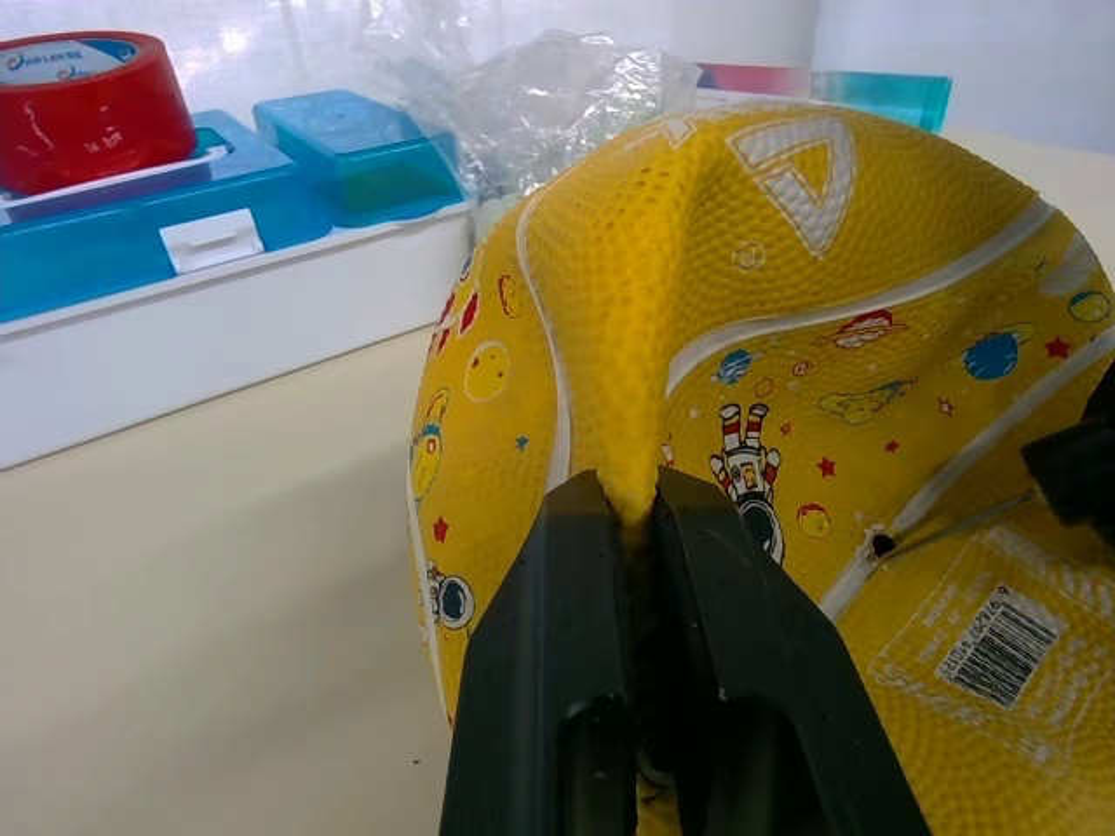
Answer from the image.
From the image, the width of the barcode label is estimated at 0.6 inches.
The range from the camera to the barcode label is 5.6 inches.
